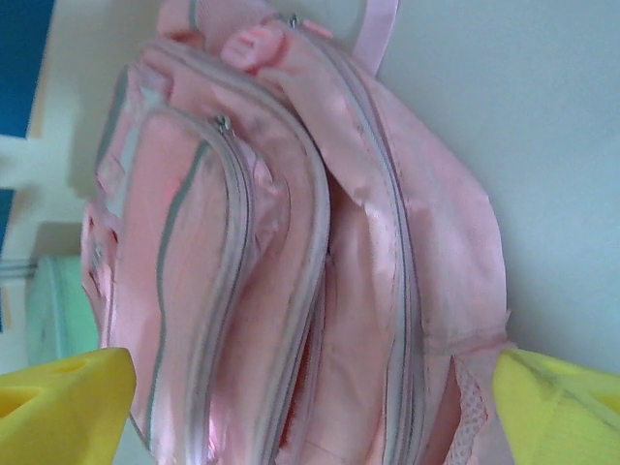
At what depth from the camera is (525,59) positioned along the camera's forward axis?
187 millimetres

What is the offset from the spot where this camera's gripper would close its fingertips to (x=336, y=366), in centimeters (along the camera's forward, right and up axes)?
(7.4, 1.1, -2.6)

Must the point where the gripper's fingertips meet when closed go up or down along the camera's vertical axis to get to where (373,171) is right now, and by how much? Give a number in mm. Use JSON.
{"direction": "up", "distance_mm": 59}

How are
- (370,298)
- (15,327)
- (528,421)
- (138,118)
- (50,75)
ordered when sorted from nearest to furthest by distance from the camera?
(528,421) → (370,298) → (138,118) → (50,75) → (15,327)

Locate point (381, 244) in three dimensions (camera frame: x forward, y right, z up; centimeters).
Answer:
(15.5, 3.0, -0.5)

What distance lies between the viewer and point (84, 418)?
7.6 centimetres

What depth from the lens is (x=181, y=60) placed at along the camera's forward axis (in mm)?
247

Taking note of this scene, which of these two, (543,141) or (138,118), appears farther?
(138,118)

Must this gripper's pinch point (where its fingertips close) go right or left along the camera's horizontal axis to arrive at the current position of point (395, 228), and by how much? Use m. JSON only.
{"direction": "right", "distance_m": 0.035}

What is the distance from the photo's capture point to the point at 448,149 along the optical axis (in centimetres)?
19.9

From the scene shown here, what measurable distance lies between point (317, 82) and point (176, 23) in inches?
7.94

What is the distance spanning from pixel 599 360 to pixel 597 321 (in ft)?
0.057

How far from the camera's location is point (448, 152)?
19.5 centimetres

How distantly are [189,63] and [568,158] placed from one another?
0.216 metres

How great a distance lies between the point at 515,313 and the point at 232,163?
158 mm

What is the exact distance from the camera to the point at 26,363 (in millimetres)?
732

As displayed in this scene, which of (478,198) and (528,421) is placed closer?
(528,421)

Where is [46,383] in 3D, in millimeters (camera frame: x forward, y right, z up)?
(73, -51, -29)

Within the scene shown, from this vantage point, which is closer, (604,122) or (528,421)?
(528,421)

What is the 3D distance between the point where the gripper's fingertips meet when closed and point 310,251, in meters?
0.069

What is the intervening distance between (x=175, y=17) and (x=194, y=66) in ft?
0.420

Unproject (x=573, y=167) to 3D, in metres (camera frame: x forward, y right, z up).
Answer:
(0.173, 0.122, 0.030)

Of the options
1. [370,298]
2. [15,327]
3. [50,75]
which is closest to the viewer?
[370,298]

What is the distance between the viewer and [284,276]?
0.521 ft

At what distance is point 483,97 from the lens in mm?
202

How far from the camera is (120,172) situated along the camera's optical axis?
0.948 feet

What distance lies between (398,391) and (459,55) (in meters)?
0.180
